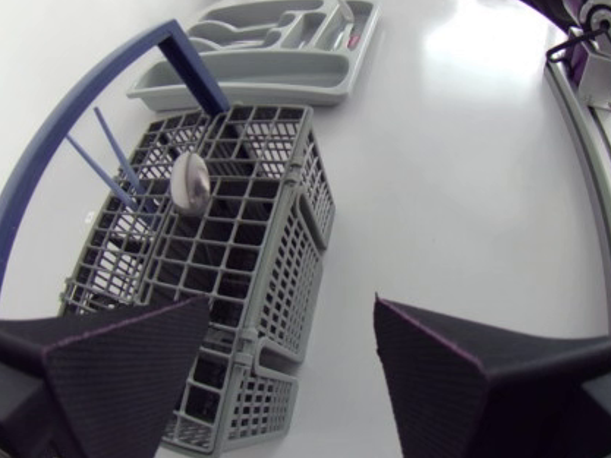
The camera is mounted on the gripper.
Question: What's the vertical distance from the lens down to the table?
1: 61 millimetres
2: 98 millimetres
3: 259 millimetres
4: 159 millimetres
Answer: 3

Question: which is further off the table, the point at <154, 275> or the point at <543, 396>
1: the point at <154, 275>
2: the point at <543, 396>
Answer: 2

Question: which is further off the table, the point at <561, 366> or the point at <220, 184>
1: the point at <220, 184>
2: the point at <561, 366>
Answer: 2

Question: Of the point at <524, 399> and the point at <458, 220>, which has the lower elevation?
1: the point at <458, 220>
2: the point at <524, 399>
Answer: 1

